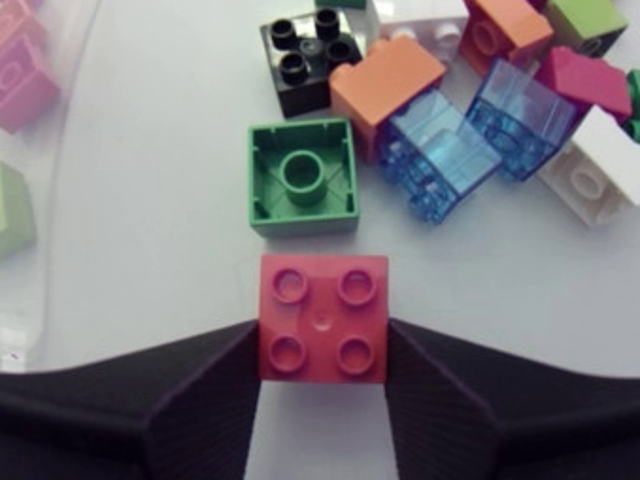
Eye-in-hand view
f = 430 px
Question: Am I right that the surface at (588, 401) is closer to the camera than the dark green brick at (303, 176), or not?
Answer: Yes.

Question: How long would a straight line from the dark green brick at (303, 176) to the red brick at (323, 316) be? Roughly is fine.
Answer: Approx. 0.05m.

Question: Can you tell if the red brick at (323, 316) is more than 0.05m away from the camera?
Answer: Yes.

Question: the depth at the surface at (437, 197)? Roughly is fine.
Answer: Approx. 0.12m.

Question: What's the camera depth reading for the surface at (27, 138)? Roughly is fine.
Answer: Approx. 0.14m.

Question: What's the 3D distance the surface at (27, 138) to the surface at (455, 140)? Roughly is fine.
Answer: Approx. 0.16m.

